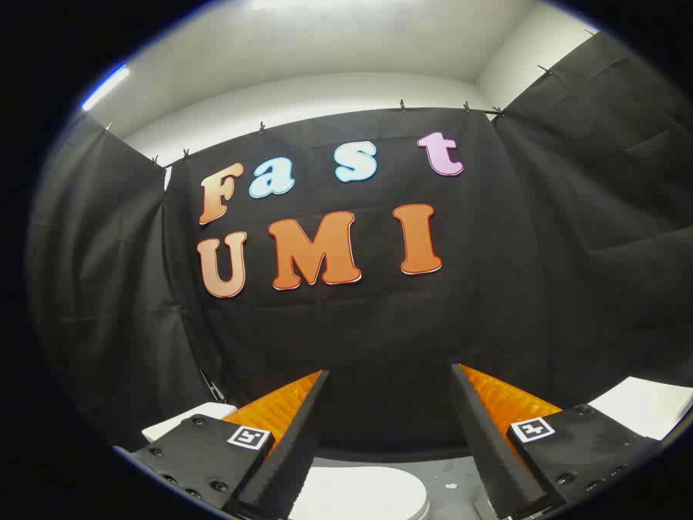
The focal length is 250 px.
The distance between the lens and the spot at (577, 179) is 75.1 cm.
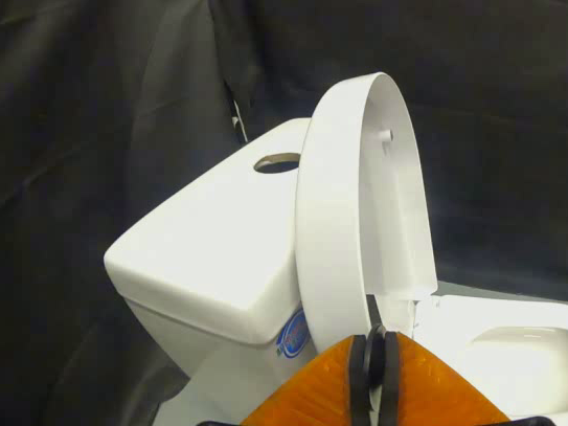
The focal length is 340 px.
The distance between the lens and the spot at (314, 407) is 8.8 cm.
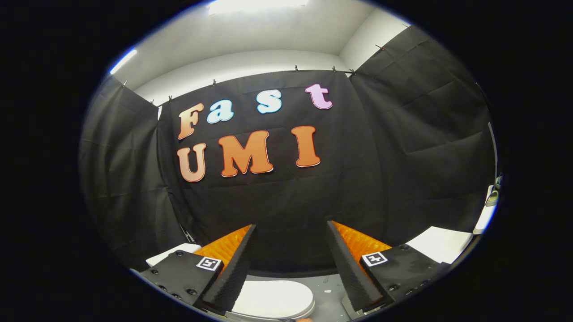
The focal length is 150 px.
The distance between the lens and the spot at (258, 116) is 113.9 cm.
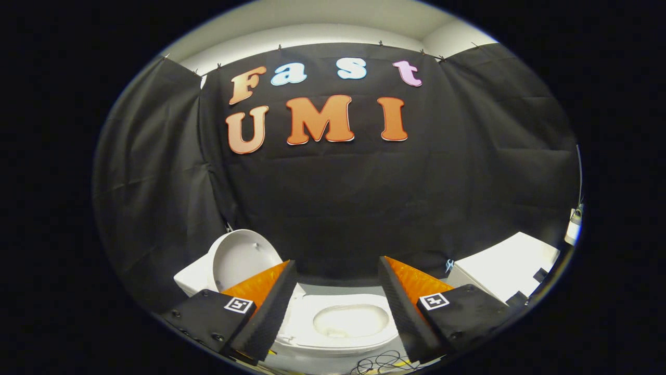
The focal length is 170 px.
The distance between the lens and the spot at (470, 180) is 99.2 cm.
